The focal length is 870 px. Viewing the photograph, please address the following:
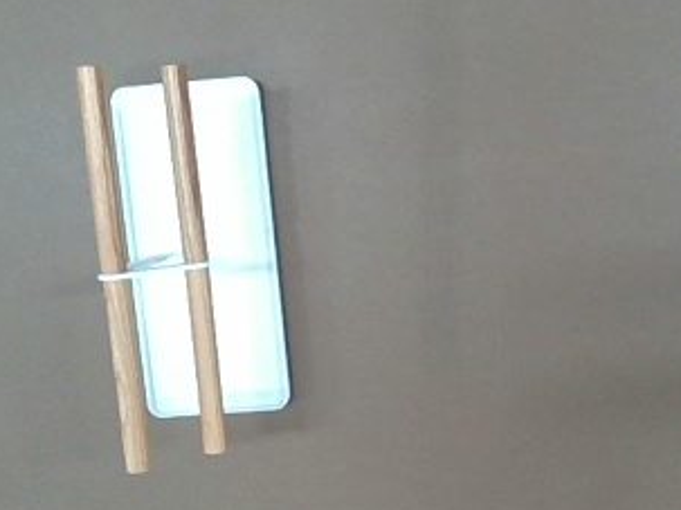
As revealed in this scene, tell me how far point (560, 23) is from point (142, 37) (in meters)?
0.299

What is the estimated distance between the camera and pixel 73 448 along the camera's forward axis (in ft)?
2.228

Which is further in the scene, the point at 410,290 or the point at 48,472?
the point at 48,472

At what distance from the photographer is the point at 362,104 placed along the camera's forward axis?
0.633m

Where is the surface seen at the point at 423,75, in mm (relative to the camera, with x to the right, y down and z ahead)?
(60, -128, 626)

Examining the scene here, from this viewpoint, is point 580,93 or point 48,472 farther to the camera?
point 48,472

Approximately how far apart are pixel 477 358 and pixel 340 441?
12.1 cm

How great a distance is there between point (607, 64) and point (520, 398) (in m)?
0.250

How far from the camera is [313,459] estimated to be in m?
0.657

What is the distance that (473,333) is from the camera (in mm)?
635

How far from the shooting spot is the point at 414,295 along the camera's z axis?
639 mm

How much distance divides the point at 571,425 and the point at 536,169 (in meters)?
0.192

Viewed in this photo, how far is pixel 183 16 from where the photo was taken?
64.4 centimetres

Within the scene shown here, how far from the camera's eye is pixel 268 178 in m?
0.645

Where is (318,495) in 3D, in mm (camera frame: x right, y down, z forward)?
(-16, 183, 659)

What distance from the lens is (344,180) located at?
639 millimetres

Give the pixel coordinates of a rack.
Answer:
(214, 248)
